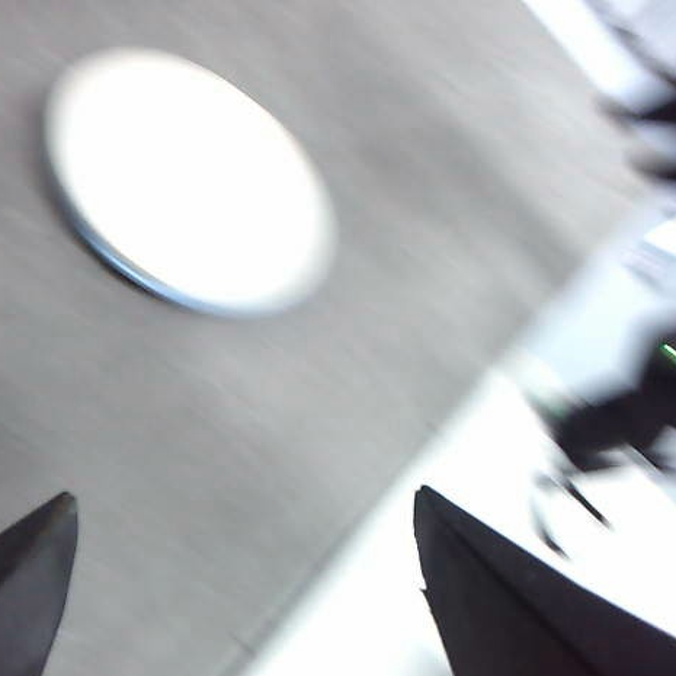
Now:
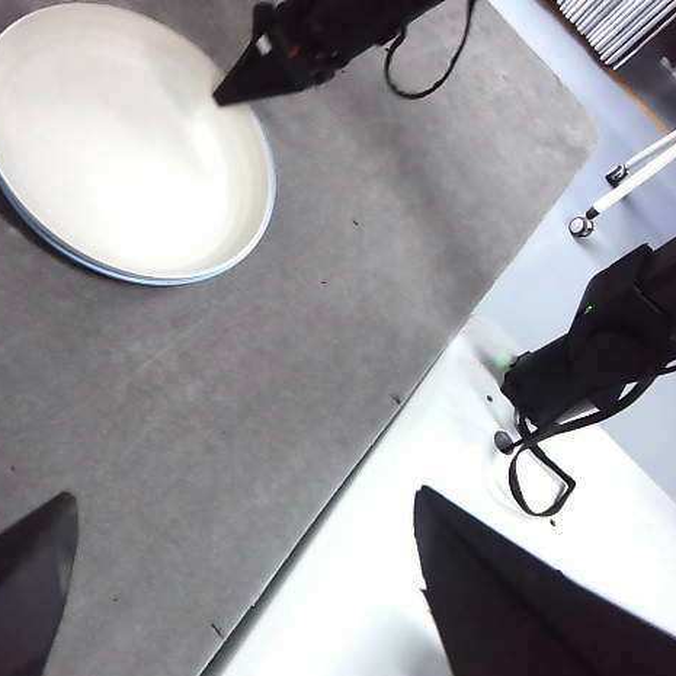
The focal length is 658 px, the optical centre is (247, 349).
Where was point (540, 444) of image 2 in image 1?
[573, 481]
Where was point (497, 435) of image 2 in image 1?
[534, 472]
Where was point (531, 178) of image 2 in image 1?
[586, 215]
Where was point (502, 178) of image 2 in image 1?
[556, 214]
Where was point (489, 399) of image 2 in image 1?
[527, 435]
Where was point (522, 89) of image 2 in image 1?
[583, 126]
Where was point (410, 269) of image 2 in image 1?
[454, 301]
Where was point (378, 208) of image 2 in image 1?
[426, 239]
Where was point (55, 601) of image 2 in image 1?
on the gripper
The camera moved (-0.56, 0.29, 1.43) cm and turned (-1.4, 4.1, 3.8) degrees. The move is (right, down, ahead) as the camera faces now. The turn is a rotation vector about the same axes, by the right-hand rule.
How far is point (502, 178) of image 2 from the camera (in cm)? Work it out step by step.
In image 1: (556, 214)
Lens distortion: small
With the camera's turn undone = (556, 214) rotated by (1.4, -4.1, -3.8) degrees = (492, 183)
Disparity in x = 492 - 502 = -10 px
Pixels from centre = 492 - 247 = 245 px
Depth = (focal length · move right - pixels from centre · move ahead) / disparity = (658 · (-0.56) - 245 · 1.43) / (-10) = (-368.48 - 350.35) / (-10) = -718.83 / (-10) = 71.9 cm
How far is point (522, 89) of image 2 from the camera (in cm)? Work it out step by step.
In image 1: (583, 126)
Lens distortion: small
With the camera's turn undone = (583, 126) rotated by (1.4, -4.1, -3.8) degrees = (513, 96)
Disparity in x = 513 - 522 = -9 px, too small to triangulate
Estimated depth ≈ 82.0 cm
